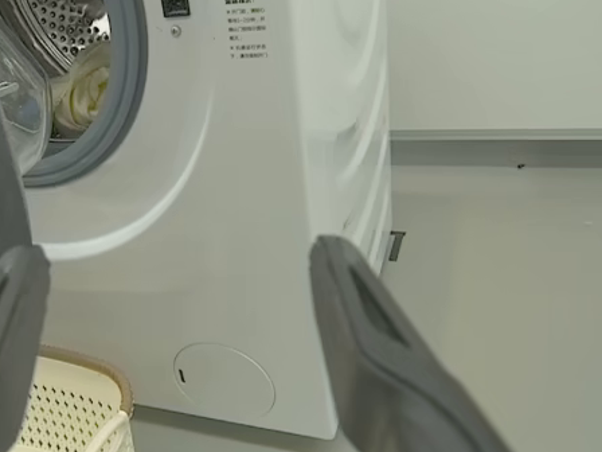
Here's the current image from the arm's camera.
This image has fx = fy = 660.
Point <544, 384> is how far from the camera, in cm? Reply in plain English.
Point <544, 384> is at a depth of 80.2 cm.
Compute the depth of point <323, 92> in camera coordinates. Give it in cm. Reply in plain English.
Point <323, 92> sits 55.9 cm from the camera.
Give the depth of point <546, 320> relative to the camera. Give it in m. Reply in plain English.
The depth of point <546, 320> is 0.890 m.
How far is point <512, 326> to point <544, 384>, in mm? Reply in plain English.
The distance from point <512, 326> to point <544, 384> is 101 mm.
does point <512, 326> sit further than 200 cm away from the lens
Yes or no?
no
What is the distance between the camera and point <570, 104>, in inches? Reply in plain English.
Looking through the camera, point <570, 104> is about 44.9 in away.
